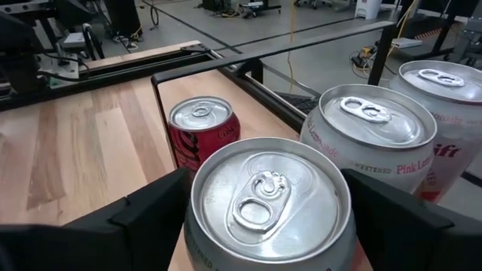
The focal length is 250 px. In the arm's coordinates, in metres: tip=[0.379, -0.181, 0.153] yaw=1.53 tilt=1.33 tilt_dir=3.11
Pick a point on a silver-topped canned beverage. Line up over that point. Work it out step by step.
Silver-topped canned beverage: pixel (267, 199)
Going straight down, the gripper lands at: (267, 177)
Offset right in the picture ~ -0.002 m
Offset up in the picture ~ -0.022 m
Picture right, in the arm's axes = (cos(yaw), sin(yaw)) = (cos(1.53), sin(1.53)) = (0.041, 0.999)
Picture up, in the arm's axes = (-sin(yaw), cos(yaw)) = (-0.999, 0.041)
Move = offset right * picture right + offset up * picture up = -0.002 * (0.041, 0.999) + (-0.022) * (-0.999, 0.041) = (0.022, -0.003) m
Target = tip + move = (0.379, -0.181) + (0.022, -0.003) = (0.401, -0.184) m
Length of the move = sqrt(0.022**2 + (-0.003)**2) = 0.022 m
Lined up before moving (within 0.02 m)? 0.022 >= 0.02, so no
